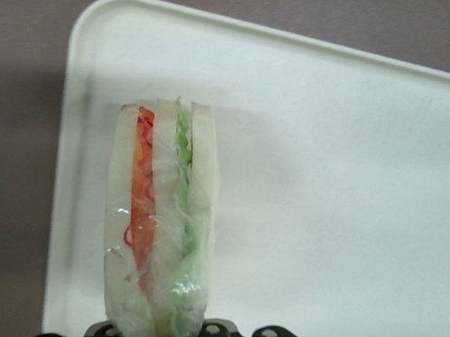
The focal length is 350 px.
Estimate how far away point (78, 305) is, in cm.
26.5
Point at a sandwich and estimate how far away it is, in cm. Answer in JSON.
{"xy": [160, 239], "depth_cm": 12.1}
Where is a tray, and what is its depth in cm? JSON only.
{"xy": [354, 176], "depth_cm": 25.1}
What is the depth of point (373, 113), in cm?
23.9
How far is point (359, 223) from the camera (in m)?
0.26
